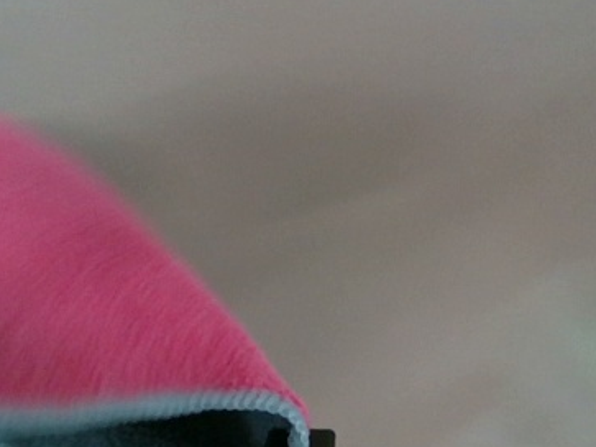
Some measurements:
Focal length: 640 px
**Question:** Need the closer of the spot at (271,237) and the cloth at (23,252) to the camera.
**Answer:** the cloth at (23,252)

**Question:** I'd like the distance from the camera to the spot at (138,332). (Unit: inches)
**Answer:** roughly 6 inches

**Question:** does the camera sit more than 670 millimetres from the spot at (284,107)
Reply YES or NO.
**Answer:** NO

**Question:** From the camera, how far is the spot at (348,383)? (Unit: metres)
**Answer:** roughly 0.63 metres

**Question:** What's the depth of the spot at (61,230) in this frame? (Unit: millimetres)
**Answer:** roughly 210 millimetres

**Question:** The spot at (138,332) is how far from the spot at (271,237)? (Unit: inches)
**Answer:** roughly 15 inches

